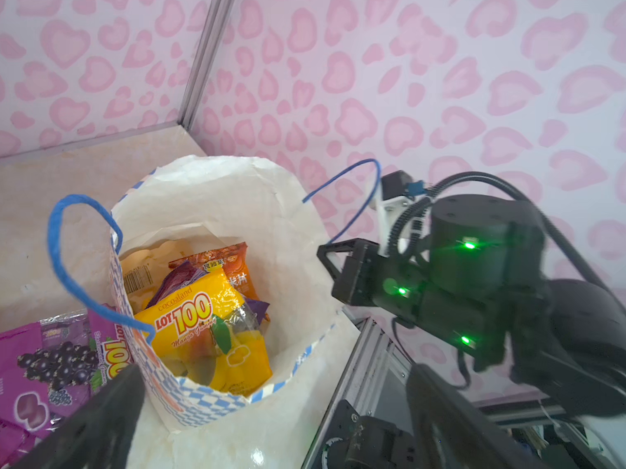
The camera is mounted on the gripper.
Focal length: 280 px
Can you tell which is nearer the fingertips, the purple grape pouch near 46,360 or the yellow packet near 205,330? Use a full sentence.
Answer: Of the purple grape pouch near 46,360 and the yellow packet near 205,330, the one the claw is nearest to is the yellow packet.
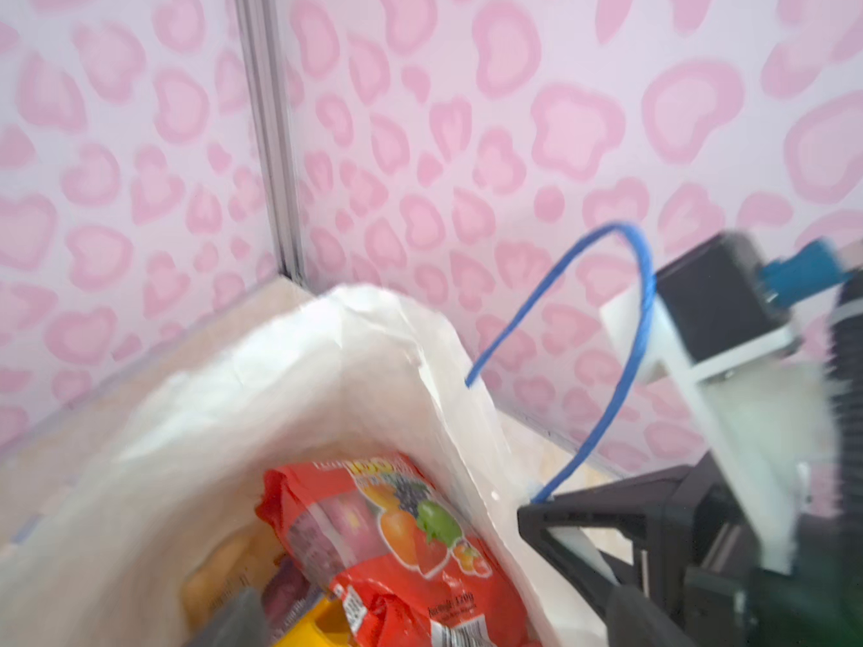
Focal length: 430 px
Can you tell which is nearer the fingertips, the paper bag near 233,408 or the red packet near 407,567? Use a full sentence.
Answer: Of the paper bag near 233,408 and the red packet near 407,567, the one the claw is nearest to is the red packet.
